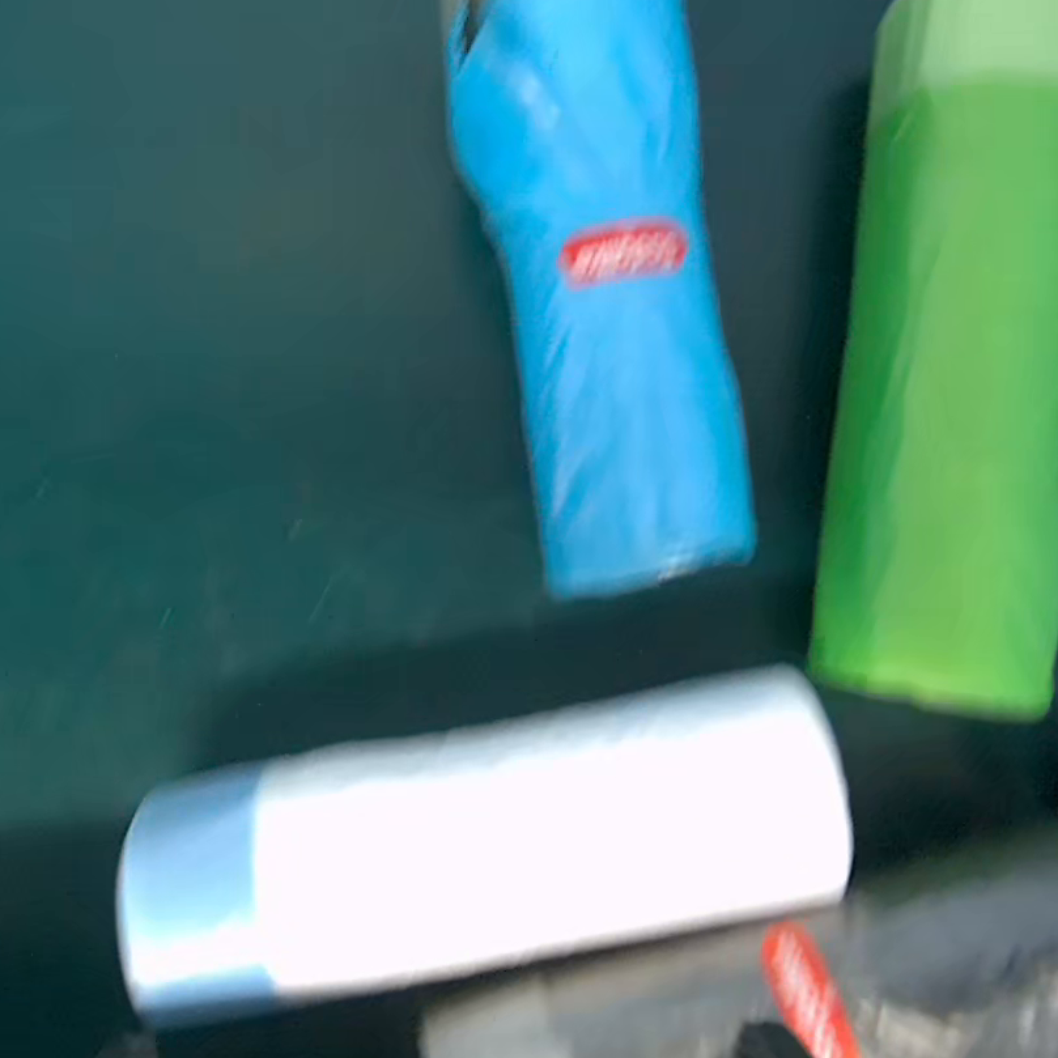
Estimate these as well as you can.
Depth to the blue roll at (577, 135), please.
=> approximately 180 millimeters
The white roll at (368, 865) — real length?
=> approximately 152 millimeters
